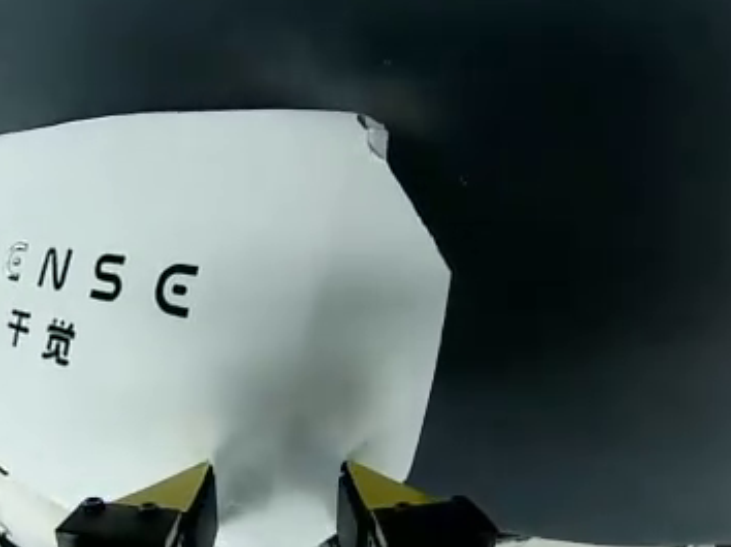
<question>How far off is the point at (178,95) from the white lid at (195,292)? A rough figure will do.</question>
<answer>11 cm</answer>
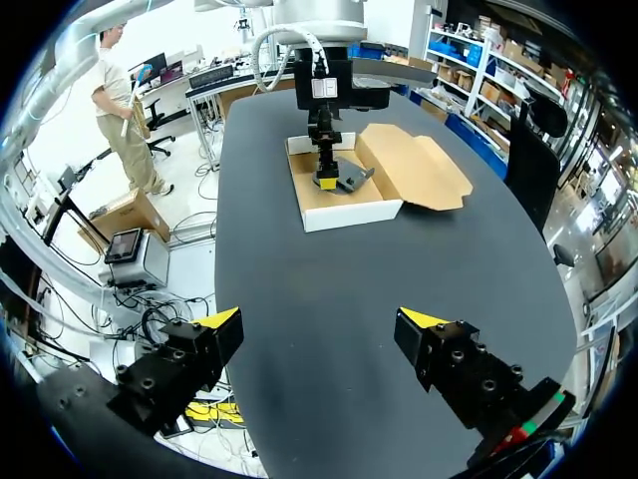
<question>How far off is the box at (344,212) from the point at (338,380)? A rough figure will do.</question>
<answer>21 cm</answer>
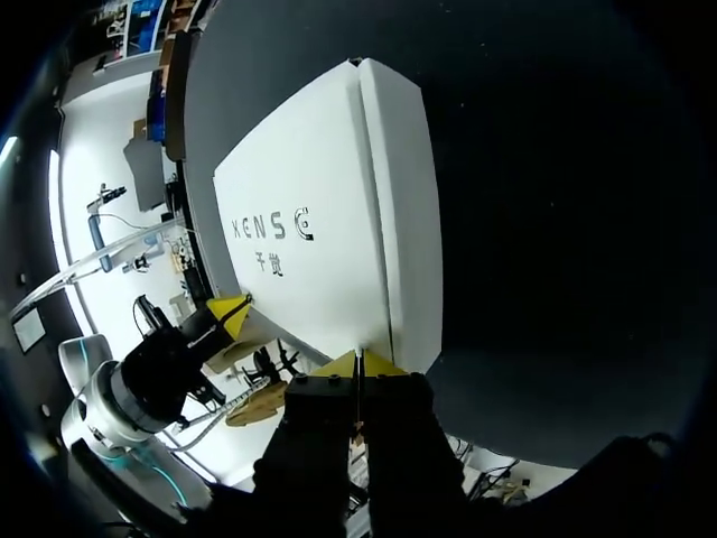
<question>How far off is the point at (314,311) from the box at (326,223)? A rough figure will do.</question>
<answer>5 cm</answer>
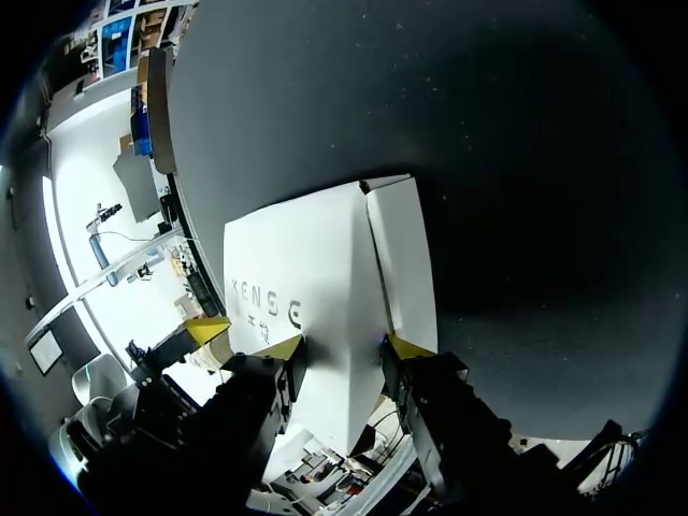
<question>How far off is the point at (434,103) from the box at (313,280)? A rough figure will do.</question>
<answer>10 cm</answer>
